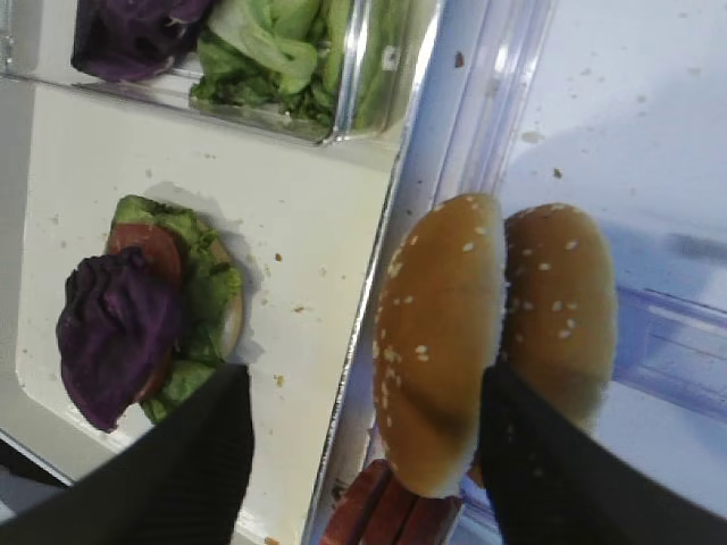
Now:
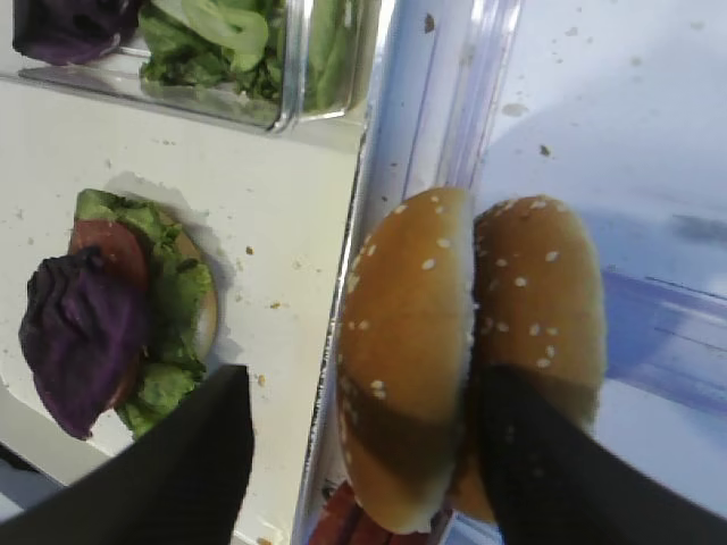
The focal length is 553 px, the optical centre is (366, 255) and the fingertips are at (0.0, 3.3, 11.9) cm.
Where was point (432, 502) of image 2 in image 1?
[464, 462]
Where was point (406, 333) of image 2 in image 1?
[448, 304]
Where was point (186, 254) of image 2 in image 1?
[220, 258]
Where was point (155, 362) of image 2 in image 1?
[182, 359]
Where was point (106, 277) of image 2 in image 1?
[145, 275]
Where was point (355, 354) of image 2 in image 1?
[400, 325]
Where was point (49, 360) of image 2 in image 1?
[85, 352]
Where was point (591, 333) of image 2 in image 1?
[605, 308]
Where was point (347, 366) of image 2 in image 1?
[392, 336]
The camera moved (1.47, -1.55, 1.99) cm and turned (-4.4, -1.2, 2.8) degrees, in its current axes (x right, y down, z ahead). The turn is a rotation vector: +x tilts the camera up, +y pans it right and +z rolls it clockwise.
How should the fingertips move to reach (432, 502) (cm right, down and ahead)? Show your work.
Match in image 1: (464, 462)
Lens distortion: small
Corrected for the turn = (464, 462) rotated by (4.4, 1.2, -2.8) degrees = (482, 410)
Shift in y = 410 − 502 = -92 px
Pixels from centre = 410 − 255 = 155 px
Depth = (focal length × move down − pixels from centre × move ahead) ÷ shift = (553 × (-1.55) − 155 × 1.99) ÷ (-92) = (-857.15 − 308.45) ÷ (-92) = -1165.6 ÷ (-92) = 12.7 cm
Right of the camera = (x − centre x) × depth ÷ focal length = (432 − 366) × 12.7 ÷ 553 = 1.5 cm
Down from the camera = (y − centre y) × depth ÷ focal length = (502 − 255) × 12.7 ÷ 553 = 5.7 cm
From the fingertips = (right, down, depth) − fingertips = (1.5, 5.7, 12.7) − (0.0, 3.3, 11.9) = (1.5, 2.4, 0.8) cm
Between the fingers? no
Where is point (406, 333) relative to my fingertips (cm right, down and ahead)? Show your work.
Match in image 1: (448, 304)
Lens distortion: small
Corrected for the turn = (448, 304) rotated by (4.4, 1.2, -2.8) degrees = (461, 257)
Shift in y = 257 − 333 = -76 px
Pixels from centre = 257 − 255 = 2 px
Depth = (focal length × move down − pixels from centre × move ahead) ÷ shift = (553 × (-1.55) − 2 × 1.99) ÷ (-76) = (-857.15 − 3.98) ÷ (-76) = -861.13 ÷ (-76) = 11.3 cm
Right of the camera = (x − centre x) × depth ÷ focal length = (406 − 366) × 11.3 ÷ 553 = 0.8 cm
Down from the camera = (y − centre y) × depth ÷ focal length = (333 − 255) × 11.3 ÷ 553 = 1.6 cm
From the fingertips = (right, down, depth) − fingertips = (0.8, 1.6, 11.3) − (0.0, 3.3, 11.9) = (0.8, -1.7, -0.6) cm
Between the fingers? no
